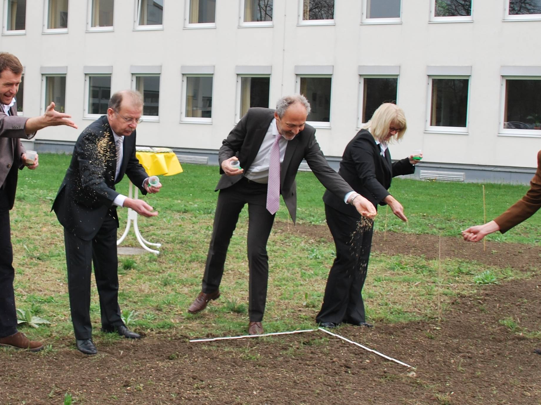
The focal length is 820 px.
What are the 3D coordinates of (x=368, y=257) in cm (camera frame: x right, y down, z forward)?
(76, 43, 651)

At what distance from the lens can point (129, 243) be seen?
972 cm

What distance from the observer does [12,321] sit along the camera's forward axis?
202 inches

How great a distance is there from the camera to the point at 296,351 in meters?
5.45

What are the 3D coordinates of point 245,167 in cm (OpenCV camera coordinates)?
(-19, -27, 613)

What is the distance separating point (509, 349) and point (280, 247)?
435cm

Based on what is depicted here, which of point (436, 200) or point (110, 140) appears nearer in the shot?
point (110, 140)

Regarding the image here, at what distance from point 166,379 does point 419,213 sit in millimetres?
10258

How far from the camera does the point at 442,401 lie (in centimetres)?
458

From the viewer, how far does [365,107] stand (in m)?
24.1

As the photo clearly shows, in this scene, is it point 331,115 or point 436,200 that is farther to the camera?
point 331,115

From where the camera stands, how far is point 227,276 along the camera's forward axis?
812 cm

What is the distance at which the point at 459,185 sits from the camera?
21251 mm

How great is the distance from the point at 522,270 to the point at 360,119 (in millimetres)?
15096

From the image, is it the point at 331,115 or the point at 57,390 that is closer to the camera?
the point at 57,390

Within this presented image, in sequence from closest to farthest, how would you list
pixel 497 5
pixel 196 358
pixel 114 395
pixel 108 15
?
pixel 114 395
pixel 196 358
pixel 497 5
pixel 108 15

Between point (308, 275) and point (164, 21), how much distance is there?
1948cm

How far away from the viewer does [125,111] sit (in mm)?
5016

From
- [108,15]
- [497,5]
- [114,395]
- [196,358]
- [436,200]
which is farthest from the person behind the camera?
[108,15]

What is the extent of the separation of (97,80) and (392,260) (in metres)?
20.5

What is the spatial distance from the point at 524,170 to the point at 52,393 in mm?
19767

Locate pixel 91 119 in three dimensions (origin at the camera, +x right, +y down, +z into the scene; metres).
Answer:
(-6.17, -2.88, 27.70)

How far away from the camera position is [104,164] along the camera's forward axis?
5.15m
